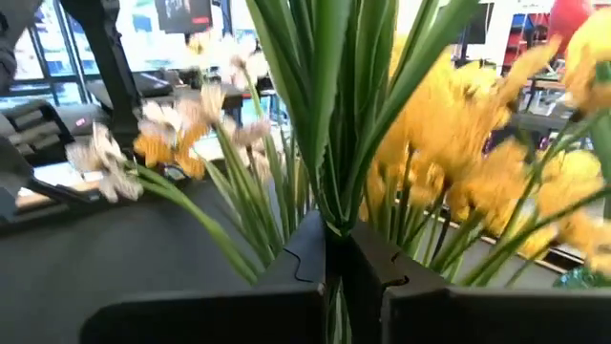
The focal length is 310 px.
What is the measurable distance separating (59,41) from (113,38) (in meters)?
2.449

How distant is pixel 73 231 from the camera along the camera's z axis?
525 mm

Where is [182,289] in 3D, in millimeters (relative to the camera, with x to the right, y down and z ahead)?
(-169, 151, 405)

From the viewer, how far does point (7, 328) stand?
34.8 cm

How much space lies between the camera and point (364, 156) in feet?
0.306

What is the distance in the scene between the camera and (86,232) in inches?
20.59

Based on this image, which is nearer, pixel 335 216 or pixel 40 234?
pixel 335 216

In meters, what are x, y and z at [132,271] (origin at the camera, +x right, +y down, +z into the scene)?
(-0.252, 0.137, 0.433)

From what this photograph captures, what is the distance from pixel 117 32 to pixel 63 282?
40.5 centimetres

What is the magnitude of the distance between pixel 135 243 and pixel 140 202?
0.502 feet

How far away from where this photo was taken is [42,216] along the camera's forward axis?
552 mm

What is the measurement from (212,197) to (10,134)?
382 mm

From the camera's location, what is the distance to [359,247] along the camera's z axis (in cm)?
8.4

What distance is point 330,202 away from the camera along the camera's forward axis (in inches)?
3.86

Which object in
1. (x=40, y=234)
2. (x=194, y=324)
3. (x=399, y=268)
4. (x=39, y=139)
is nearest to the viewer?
(x=194, y=324)

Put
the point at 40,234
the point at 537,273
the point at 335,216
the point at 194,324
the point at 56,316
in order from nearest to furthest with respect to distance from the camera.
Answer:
the point at 194,324
the point at 335,216
the point at 56,316
the point at 537,273
the point at 40,234

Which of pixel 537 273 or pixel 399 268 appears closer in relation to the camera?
pixel 399 268

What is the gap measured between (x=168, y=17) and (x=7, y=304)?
1058 mm

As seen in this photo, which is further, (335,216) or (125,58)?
(125,58)

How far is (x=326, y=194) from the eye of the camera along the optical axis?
0.098 meters

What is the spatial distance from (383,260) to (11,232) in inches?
27.25

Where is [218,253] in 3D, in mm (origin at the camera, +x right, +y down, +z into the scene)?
(-142, 122, 473)

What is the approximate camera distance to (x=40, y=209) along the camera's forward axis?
0.566 metres
